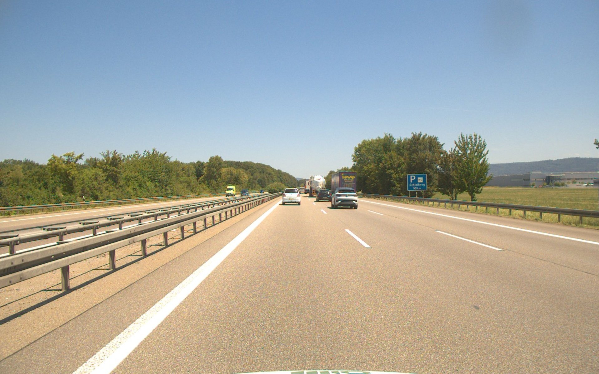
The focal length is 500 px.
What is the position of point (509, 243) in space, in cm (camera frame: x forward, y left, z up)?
(1484, -605, -169)

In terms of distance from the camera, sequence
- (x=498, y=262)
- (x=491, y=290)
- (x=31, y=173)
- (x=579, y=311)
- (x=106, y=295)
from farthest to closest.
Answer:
1. (x=31, y=173)
2. (x=498, y=262)
3. (x=491, y=290)
4. (x=106, y=295)
5. (x=579, y=311)

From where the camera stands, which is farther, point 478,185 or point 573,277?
point 478,185

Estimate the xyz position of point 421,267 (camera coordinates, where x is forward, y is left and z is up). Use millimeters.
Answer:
(9949, -2307, -1582)

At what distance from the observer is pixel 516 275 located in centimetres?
934

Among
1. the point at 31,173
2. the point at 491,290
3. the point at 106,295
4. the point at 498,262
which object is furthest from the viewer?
the point at 31,173

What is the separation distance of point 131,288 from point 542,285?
6.60m

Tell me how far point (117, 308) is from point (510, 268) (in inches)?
298

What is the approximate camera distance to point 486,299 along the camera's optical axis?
7.20m

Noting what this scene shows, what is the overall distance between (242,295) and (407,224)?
1583cm

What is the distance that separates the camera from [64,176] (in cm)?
5827

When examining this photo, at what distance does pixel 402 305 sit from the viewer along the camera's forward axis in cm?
672

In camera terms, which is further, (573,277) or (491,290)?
(573,277)

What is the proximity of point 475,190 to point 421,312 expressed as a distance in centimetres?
5231

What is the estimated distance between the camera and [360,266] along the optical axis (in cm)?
1006

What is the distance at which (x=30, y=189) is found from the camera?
160 feet

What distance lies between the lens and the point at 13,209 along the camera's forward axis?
39.8 m

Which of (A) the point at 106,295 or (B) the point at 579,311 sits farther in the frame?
(A) the point at 106,295

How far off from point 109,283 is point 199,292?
178cm

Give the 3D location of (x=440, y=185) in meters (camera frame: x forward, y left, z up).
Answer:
(64.08, -17.24, -0.20)

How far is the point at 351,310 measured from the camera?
20.9 feet

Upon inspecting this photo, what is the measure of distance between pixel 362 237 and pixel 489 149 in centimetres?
4578

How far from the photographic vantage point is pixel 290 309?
6.32 meters
